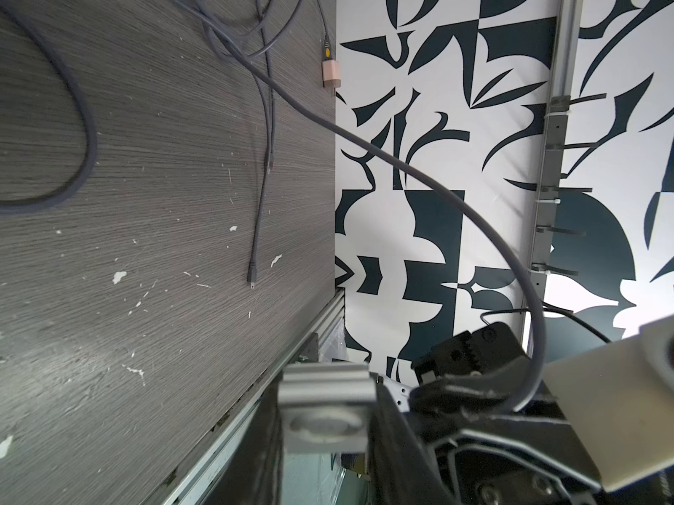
> Between the table @ (85,305) and the point at (626,387), what's closest to the camera?
Between the table @ (85,305) and the point at (626,387), the one that comes first in depth is the point at (626,387).
> Need depth of the point at (557,82) from the camera. Report lengths in cm.
The range from the camera to the point at (557,82) is 55.6 cm.
> How far into the scene is the point at (331,145), counting from the camera (cm)?
Measured from the camera, the point at (331,145) is 64.6 cm away.
> Report the depth value at the point at (549,368). Report lengths in cm.
The image puts the point at (549,368) at a depth of 14.1 cm.
> Depth of the point at (136,418) from the viewer (cm)?
The point at (136,418) is at a depth of 23.2 cm.
> Judging from the image, how far is the point at (331,145) from the point at (136,418) (cm)?
The point at (136,418) lies at a distance from the point at (331,145) of about 57.1 cm.
> Tell me if the point at (619,450) is beyond 20 cm from the camera. True or false?
False.
